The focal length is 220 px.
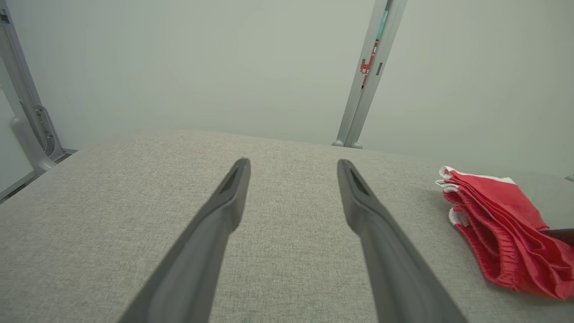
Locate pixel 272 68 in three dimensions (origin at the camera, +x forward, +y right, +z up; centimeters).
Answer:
(62.5, -4.1, 24.3)

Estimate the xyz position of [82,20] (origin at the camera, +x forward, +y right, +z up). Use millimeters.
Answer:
(553, -544, 356)

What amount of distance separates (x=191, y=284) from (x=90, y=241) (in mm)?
211

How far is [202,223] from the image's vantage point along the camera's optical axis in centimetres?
6.9

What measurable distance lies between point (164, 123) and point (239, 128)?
245 mm

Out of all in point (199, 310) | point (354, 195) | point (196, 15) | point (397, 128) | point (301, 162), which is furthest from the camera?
point (397, 128)

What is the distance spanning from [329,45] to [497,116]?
615 millimetres

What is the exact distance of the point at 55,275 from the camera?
6.44 inches

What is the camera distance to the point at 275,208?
250 millimetres

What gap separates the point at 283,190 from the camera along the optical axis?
0.277 metres

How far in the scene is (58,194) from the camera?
237mm

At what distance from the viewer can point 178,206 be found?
238 mm

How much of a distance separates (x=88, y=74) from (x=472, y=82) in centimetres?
115.2

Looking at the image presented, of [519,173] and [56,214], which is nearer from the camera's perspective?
[56,214]

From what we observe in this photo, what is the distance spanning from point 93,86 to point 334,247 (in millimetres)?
820

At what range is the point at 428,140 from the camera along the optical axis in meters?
0.745

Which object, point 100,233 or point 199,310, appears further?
point 100,233

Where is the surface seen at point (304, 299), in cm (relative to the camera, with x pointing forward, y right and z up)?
(17.4, 1.4, -11.7)

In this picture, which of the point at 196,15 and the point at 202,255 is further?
the point at 196,15

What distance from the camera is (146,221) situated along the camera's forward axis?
217 millimetres

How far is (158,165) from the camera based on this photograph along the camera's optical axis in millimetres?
296

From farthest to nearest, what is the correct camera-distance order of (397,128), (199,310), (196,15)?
(397,128), (196,15), (199,310)

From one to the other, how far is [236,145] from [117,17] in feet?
1.731
